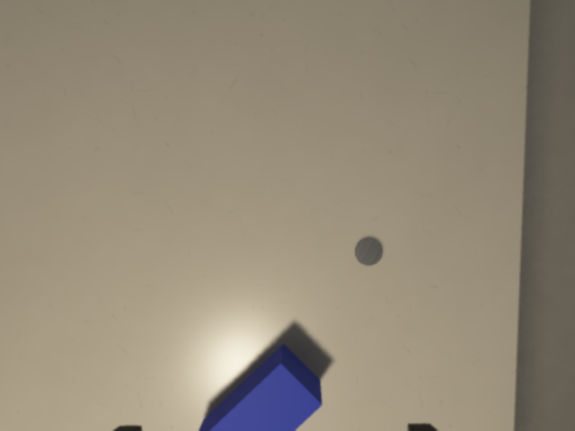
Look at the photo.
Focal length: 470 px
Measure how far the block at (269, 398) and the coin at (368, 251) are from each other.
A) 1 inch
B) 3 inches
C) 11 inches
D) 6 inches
D
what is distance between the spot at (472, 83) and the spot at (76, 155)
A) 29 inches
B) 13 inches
B
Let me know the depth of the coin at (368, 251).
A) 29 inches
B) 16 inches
B
